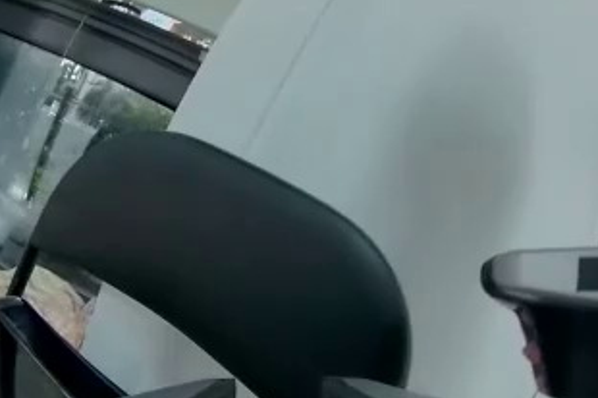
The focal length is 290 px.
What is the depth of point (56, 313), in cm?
43.8
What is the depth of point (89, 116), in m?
0.597
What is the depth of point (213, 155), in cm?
28.4
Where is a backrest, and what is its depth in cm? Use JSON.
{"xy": [244, 261], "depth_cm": 26.8}
